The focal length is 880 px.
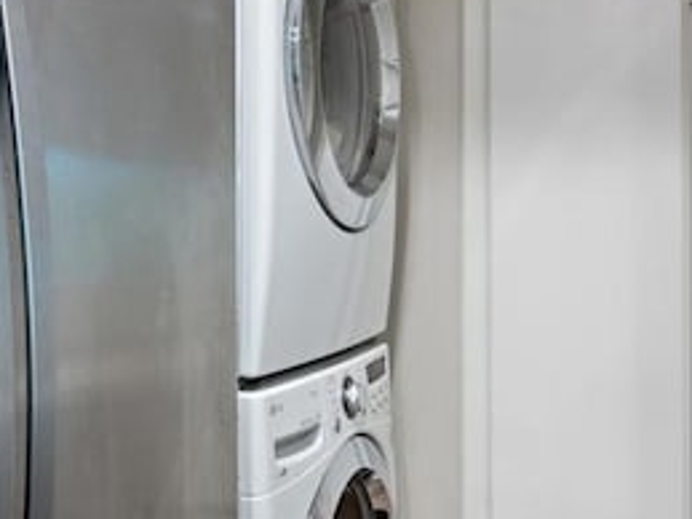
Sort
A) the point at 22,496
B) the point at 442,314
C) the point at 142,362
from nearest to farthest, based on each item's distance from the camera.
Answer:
the point at 22,496, the point at 142,362, the point at 442,314

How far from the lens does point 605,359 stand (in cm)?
212

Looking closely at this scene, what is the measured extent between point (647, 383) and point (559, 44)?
835 millimetres

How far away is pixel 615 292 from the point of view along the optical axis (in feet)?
6.93

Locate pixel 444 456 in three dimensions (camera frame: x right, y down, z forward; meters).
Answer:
(0.26, 0.51, 2.29)

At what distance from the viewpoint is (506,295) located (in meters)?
2.22

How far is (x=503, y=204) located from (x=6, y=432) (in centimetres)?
159

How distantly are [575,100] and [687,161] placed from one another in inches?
11.7

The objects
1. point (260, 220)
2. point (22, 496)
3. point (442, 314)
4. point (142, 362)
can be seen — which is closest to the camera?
point (22, 496)

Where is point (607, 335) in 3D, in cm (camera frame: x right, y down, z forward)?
(62, 18, 212)

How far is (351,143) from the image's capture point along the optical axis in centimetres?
184

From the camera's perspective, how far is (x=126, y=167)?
107 cm

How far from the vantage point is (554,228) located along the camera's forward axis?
7.12ft

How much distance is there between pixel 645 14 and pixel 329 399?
119 centimetres

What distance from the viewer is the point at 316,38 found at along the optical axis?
65.4 inches

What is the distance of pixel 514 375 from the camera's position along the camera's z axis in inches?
86.9

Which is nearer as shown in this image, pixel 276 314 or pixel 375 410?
pixel 276 314

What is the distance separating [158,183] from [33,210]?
0.27 m

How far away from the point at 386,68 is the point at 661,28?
0.66 metres

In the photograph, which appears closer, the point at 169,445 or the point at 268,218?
the point at 169,445

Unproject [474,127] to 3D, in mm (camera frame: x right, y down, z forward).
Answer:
(322, -332, 2243)

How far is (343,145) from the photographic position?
1802 mm
